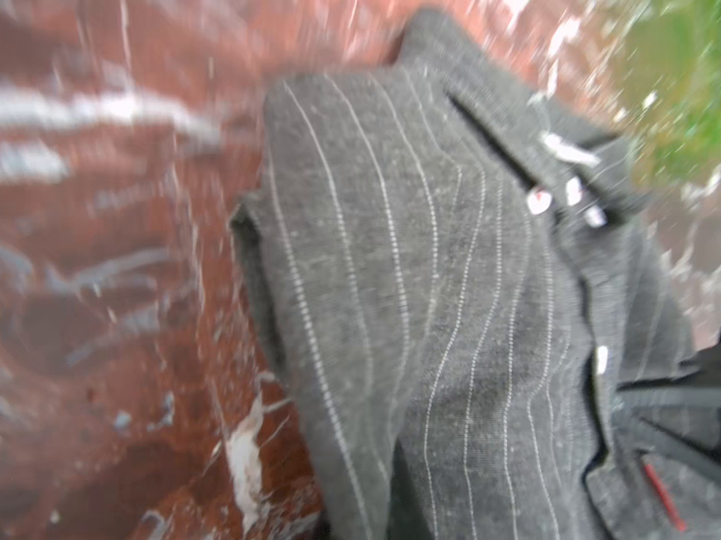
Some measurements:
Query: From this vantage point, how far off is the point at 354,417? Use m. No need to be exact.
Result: Around 0.08m
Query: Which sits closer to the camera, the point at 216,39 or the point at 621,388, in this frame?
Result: The point at 216,39
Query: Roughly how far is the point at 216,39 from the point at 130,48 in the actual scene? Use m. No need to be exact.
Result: Around 0.03m
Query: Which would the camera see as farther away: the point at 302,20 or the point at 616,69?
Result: The point at 616,69
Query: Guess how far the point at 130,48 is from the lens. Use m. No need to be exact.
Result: Around 0.10m
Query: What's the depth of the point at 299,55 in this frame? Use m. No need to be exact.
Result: Around 0.13m
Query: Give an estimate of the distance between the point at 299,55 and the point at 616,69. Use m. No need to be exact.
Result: Around 0.25m
